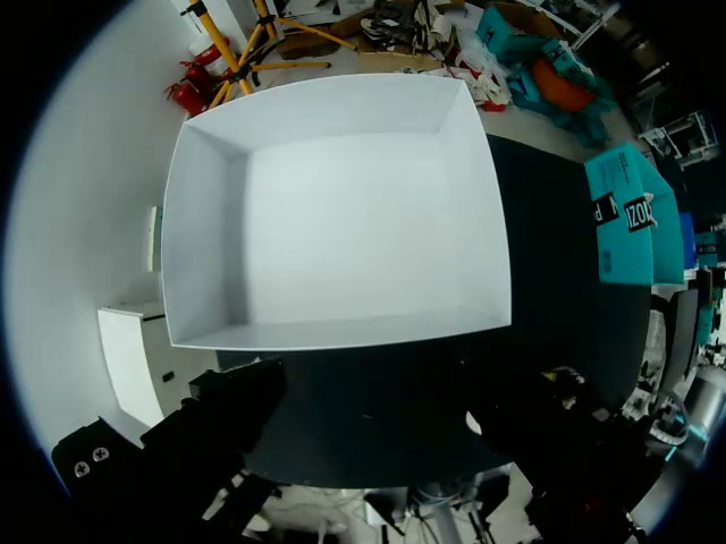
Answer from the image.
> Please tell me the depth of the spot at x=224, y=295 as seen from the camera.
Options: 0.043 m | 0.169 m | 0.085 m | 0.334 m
0.334 m
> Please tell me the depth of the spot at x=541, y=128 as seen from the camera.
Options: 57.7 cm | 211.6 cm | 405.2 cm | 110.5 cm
110.5 cm
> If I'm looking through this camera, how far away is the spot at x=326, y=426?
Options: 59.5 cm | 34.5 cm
34.5 cm
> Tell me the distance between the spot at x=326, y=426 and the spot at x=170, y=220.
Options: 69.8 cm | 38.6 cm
38.6 cm
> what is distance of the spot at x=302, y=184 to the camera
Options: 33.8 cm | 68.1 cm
33.8 cm
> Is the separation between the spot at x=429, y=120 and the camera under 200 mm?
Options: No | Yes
No
